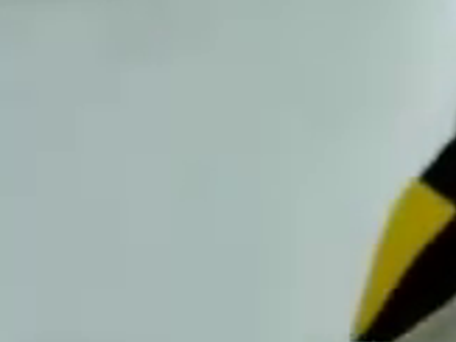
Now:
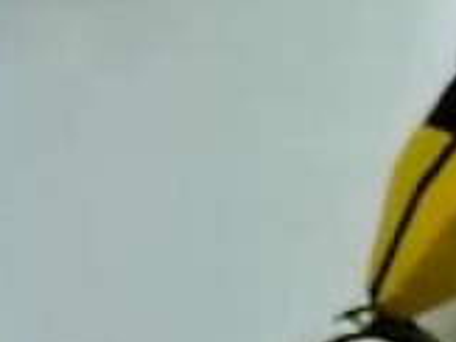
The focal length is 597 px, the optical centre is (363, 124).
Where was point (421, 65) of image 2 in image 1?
[426, 82]
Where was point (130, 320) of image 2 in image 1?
[131, 311]
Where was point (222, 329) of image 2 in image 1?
[225, 325]
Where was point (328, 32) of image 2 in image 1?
[335, 42]
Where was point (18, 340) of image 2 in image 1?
[14, 323]
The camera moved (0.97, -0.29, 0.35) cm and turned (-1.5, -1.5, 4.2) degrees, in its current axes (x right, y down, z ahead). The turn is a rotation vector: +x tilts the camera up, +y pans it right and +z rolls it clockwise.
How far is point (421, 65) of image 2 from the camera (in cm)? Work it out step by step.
Same point in image 1: (426, 82)
Lens distortion: small
Without the rotation = (426, 82) rotated by (1.5, 1.5, -4.2) degrees = (438, 61)
Disparity in x = 438 − 421 = 17 px
Pixels from centre = 438 − 363 = 75 px
Depth = (focal length × move right − pixels from centre × move ahead) / disparity = (597 × 0.97 − 75 × 0.35) / 17 = (579.09 − 26.25) / 17 = 552.84 / 17 = 32.5 cm
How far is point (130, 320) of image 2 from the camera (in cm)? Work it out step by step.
Same point in image 1: (131, 311)
Lens distortion: too large to triangulate
Depth by eye ≈ 17.4 cm
